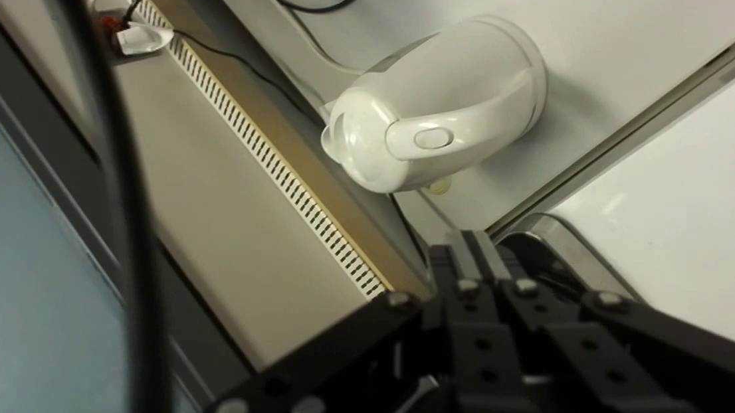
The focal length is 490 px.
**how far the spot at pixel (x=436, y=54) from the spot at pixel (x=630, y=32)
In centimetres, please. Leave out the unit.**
21.8

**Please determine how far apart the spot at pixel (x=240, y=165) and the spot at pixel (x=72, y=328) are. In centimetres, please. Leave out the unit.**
33.1

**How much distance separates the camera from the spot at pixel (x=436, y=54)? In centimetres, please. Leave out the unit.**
55.2

